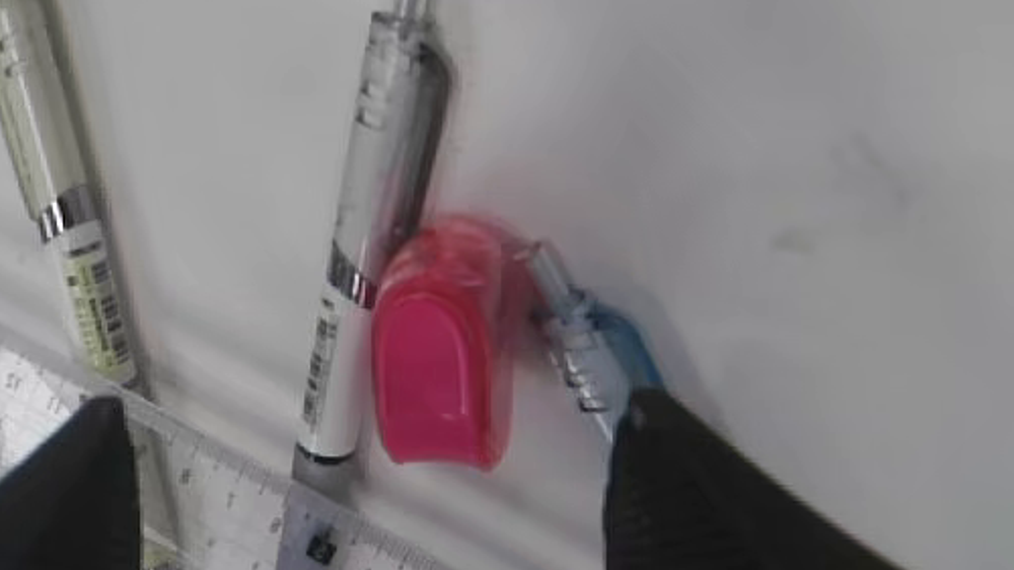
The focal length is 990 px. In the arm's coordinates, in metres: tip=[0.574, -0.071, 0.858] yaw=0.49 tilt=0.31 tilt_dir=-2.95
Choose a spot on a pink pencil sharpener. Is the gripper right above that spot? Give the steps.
Pink pencil sharpener: at (445, 345)
Spot straight below the gripper: (424, 313)
Gap right in the image ≈ 0.003 m
Gap up in the image ≈ -0.004 m
Image right, in the arm's axes = (cos(yaw), sin(yaw)) = (cos(0.49), sin(0.49)) = (0.882, 0.471)
Image up, in the arm's axes = (-sin(yaw), cos(yaw)) = (-0.471, 0.882)
Move = gap right × image right + gap up × image up = 0.003 × (0.882, 0.471) + (-0.004) × (-0.471, 0.882) = (0.005, -0.002) m
Target = tip + move = (0.574, -0.071) + (0.005, -0.002) = (0.579, -0.073) m
Length of the move = √(0.005² + (-0.002)²) = 0.005 m
Lined up (within 0.02 m)? 0.005 < 0.02, so yes
